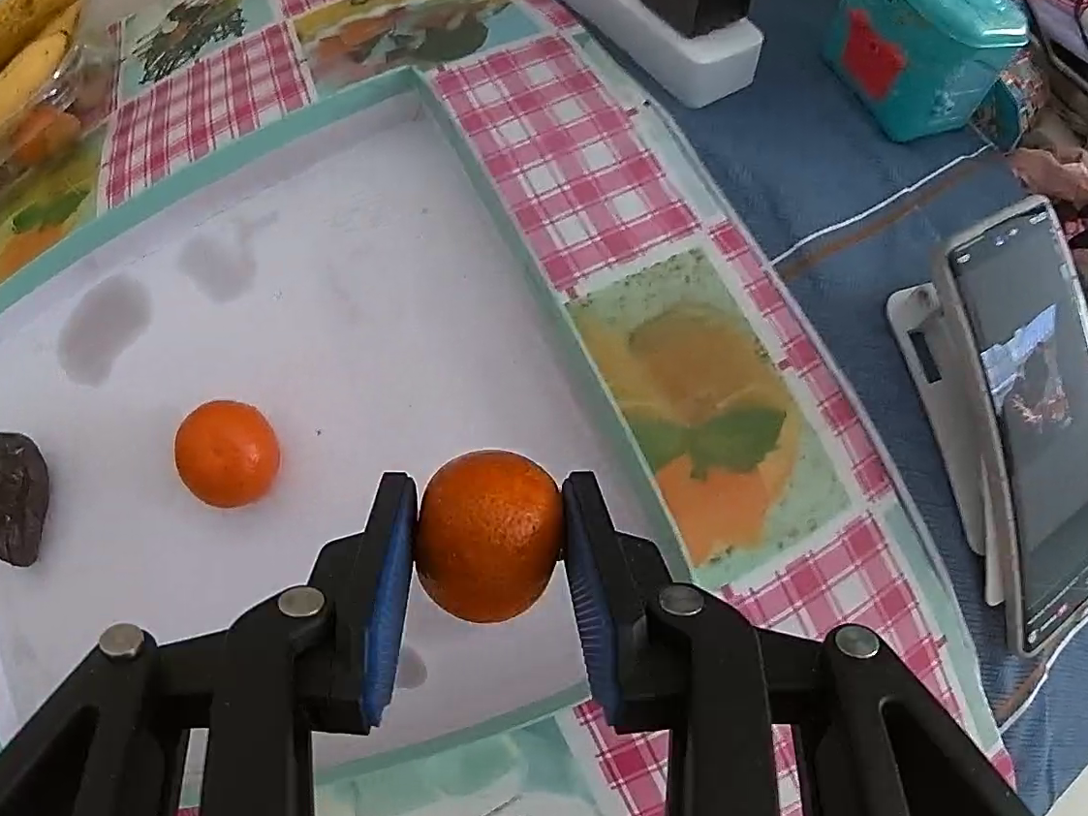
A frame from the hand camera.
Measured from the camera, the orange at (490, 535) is 9.8 centimetres away.
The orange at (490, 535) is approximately 2.6 centimetres in width.
